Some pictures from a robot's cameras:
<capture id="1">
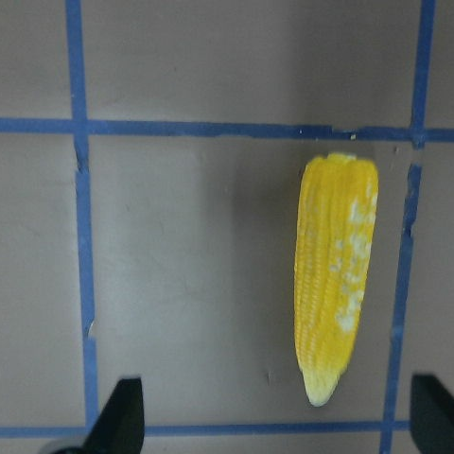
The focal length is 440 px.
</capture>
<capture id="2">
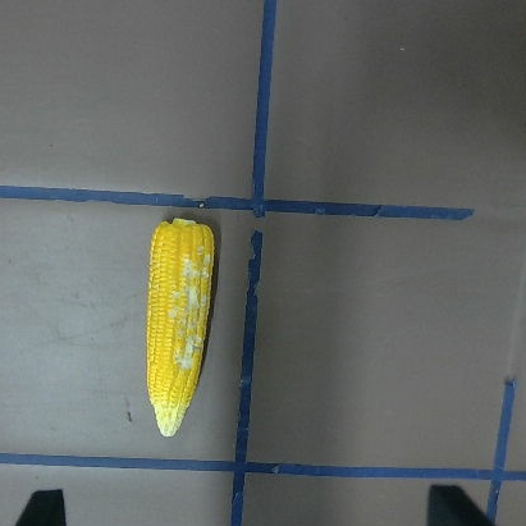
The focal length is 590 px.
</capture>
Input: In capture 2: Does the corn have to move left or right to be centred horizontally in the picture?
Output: Right.
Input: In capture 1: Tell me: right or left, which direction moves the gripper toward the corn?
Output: Right.
